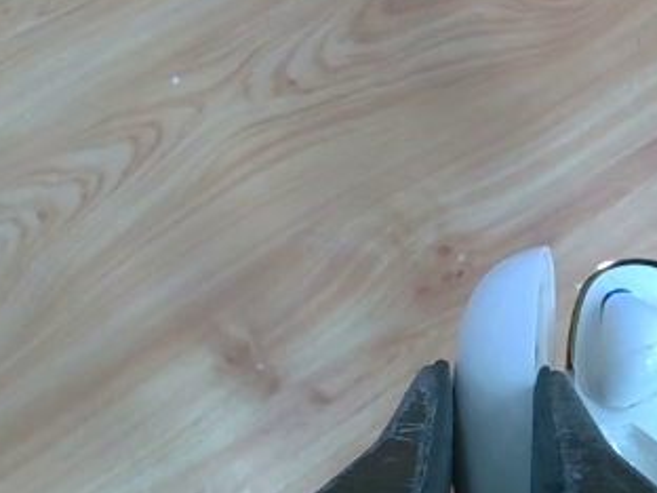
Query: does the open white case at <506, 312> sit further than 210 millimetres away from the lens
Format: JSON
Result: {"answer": false}
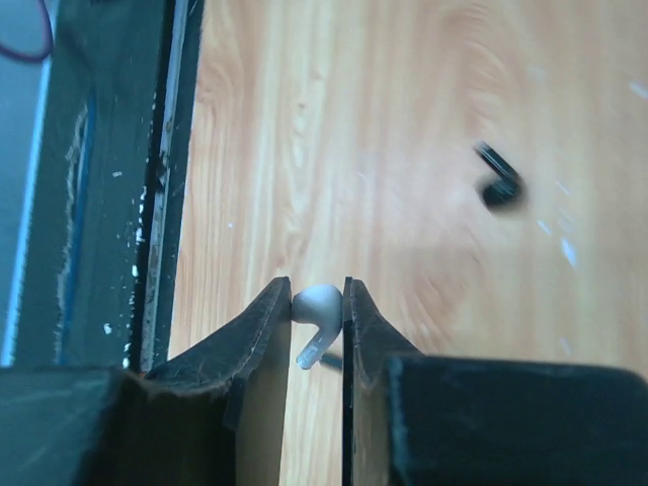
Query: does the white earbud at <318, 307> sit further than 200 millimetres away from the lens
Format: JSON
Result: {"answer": false}
